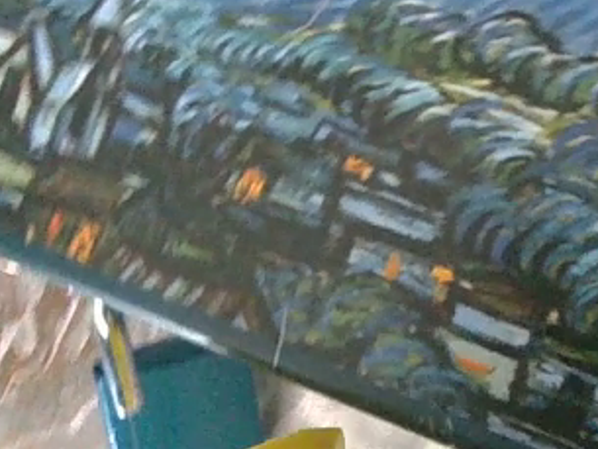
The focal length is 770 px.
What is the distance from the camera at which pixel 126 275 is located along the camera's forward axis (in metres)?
0.070

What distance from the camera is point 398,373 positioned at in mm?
62

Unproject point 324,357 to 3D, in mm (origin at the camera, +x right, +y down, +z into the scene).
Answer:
(2, 11, 64)

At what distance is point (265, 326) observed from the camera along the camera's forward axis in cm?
6.6

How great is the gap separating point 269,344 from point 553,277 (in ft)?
0.079

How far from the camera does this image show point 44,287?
16.8cm

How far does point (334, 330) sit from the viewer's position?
0.209 ft

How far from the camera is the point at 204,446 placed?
13.7 cm

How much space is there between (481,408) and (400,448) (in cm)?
8.2

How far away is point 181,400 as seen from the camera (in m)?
0.135

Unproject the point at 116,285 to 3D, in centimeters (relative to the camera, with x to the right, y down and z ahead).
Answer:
(-1.6, 0.5, 7.1)

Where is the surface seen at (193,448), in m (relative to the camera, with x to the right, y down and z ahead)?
(-0.017, 0.037, 0.135)

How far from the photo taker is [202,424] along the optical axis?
13.7 centimetres

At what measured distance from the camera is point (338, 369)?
0.208 feet
